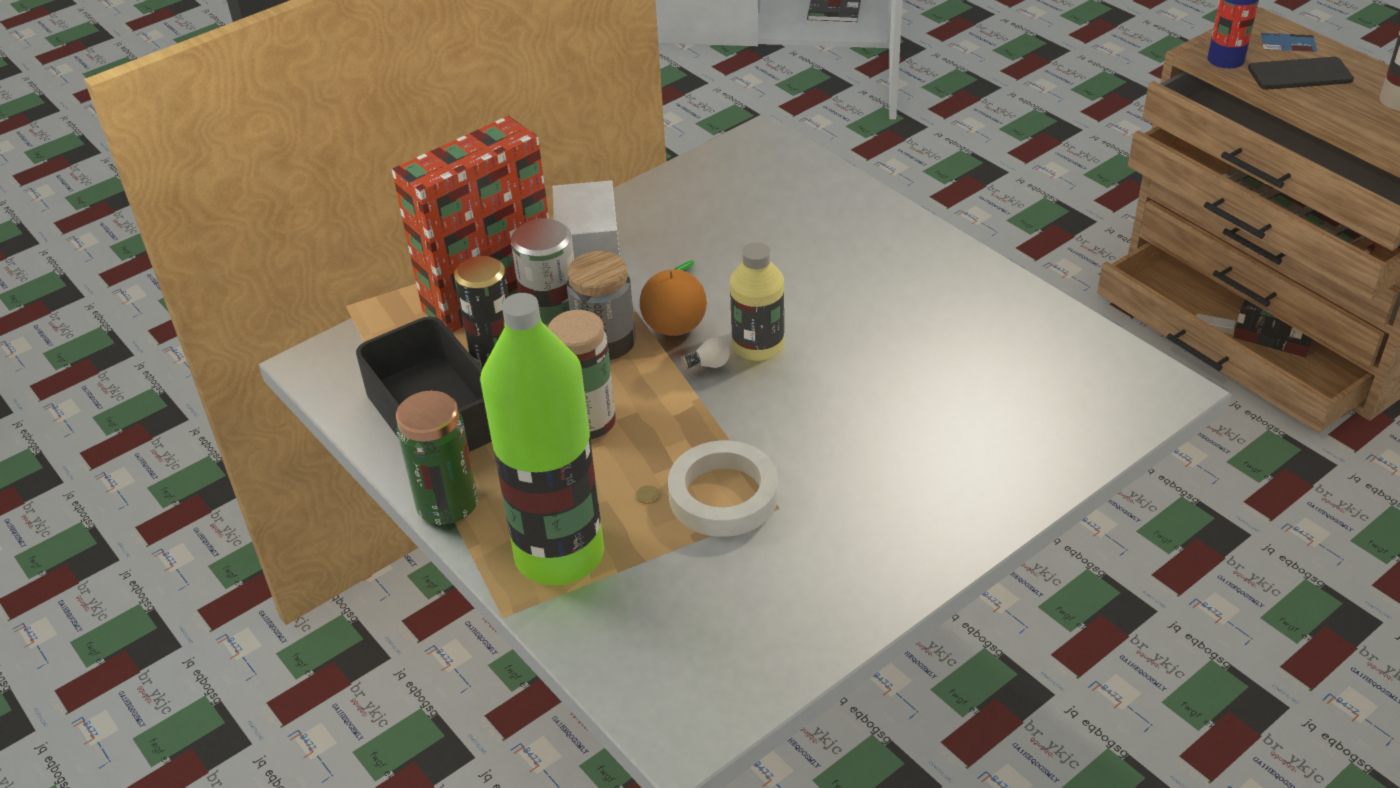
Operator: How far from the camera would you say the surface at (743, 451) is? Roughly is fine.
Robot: About 5 feet.
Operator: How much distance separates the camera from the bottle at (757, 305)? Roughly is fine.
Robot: About 5 feet.
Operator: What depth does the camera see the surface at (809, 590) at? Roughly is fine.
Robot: About 5 feet.
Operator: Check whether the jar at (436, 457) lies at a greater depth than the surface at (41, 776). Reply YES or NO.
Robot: NO.
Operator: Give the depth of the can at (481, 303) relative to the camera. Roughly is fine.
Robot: About 5 feet.
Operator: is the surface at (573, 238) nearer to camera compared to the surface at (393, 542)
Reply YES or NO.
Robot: YES.
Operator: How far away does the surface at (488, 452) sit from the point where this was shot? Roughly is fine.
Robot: About 5 feet.
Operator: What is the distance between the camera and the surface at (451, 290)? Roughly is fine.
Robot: About 6 feet.
